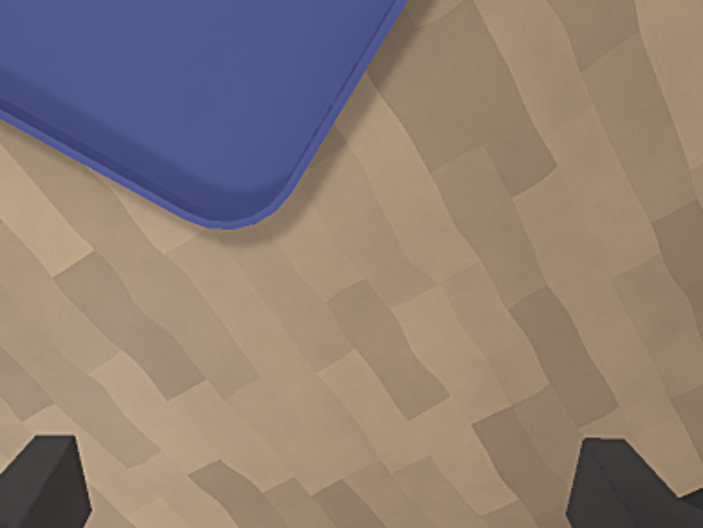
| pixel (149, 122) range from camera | 25 cm |
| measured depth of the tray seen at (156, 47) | 24 cm |
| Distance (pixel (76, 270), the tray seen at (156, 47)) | 11 cm |
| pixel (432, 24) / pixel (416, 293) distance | 12 cm |
